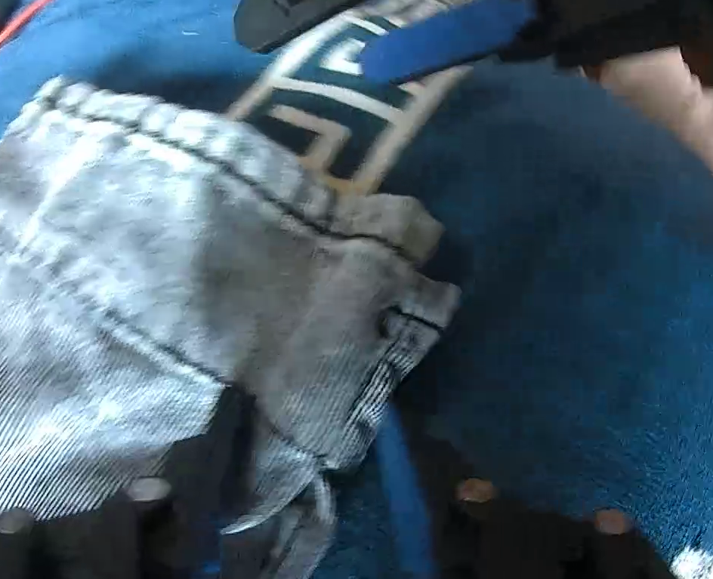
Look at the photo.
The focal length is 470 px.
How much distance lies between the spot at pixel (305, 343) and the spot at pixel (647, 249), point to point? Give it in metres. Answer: 0.129 metres.
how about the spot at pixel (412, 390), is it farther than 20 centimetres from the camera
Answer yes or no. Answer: No.
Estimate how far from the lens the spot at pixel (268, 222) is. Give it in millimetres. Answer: 124 millimetres.
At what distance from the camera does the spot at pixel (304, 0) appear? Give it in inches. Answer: 3.6 inches.
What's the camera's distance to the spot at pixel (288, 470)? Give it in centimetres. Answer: 10.1 centimetres.
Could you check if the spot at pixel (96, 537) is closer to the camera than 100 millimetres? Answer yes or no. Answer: Yes.
